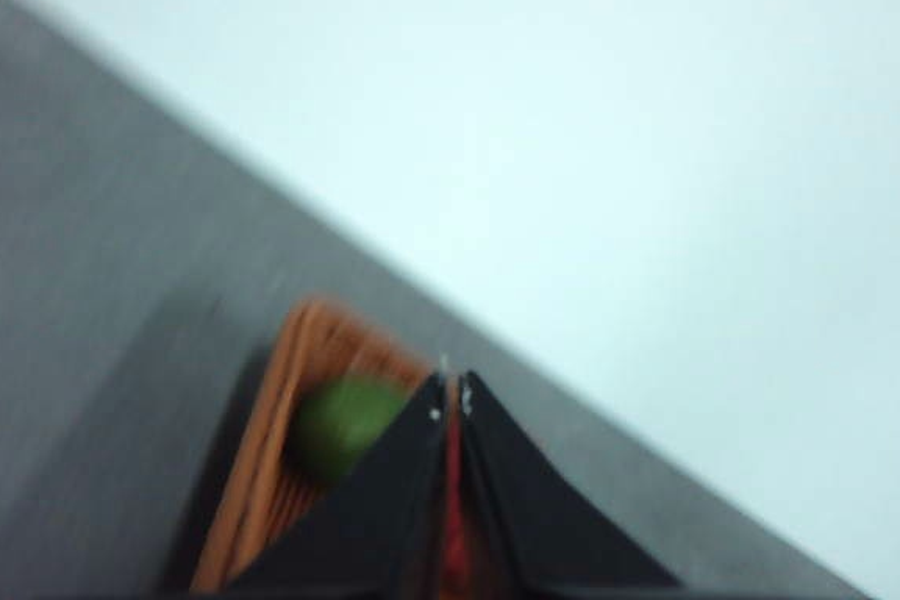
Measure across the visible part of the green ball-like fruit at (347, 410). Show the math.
Actual size ≈ 5.9 cm
Edges: (299, 465), (378, 376)
Size in pixels = √((378 − 299)² + (465 − 376)²) = 119 px
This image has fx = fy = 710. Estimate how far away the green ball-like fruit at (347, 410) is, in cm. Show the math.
Distance = focal length × actual size ÷ size in pixels = 710 × 5.9 ÷ 119 = 35.2 cm
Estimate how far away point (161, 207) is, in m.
0.502
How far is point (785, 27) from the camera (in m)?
0.683
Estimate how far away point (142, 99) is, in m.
0.646
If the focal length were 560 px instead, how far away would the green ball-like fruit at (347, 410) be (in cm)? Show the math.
Distance = focal length × actual size ÷ size in pixels = 560 × 5.9 ÷ 119 = 27.8 cm
